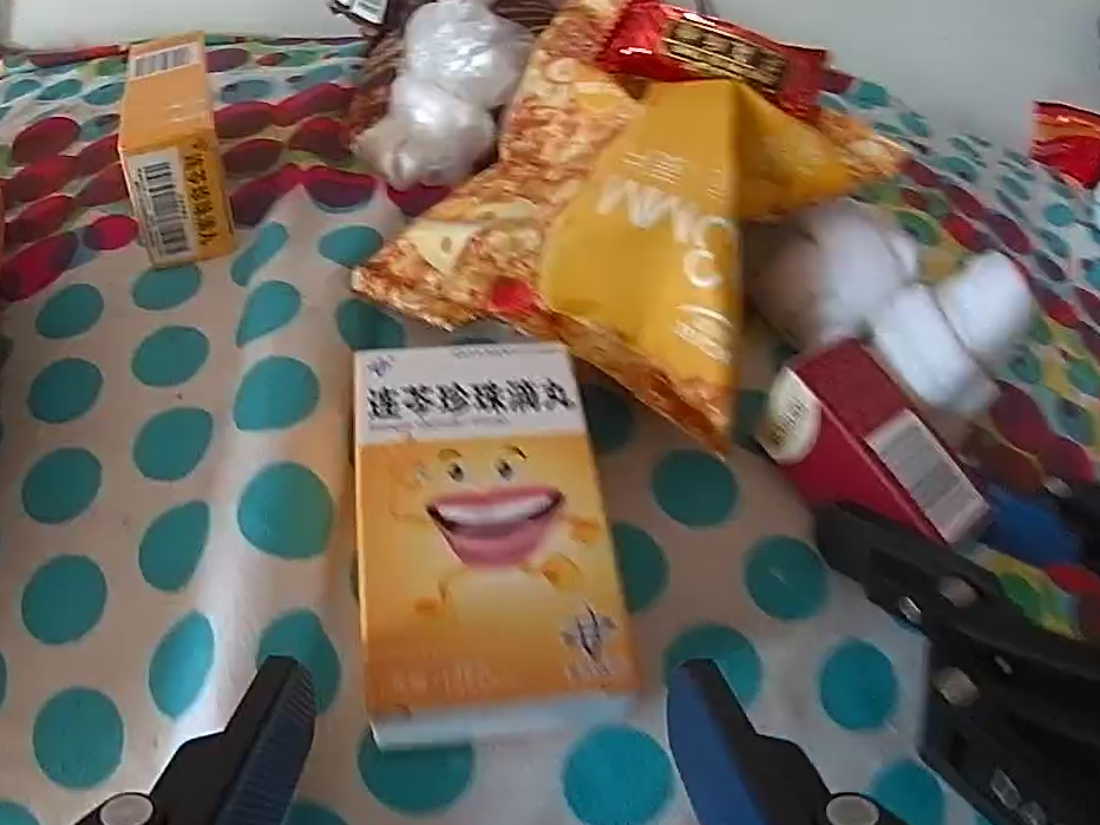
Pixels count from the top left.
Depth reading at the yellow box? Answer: 142 mm.
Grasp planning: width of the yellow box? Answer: 49 mm.
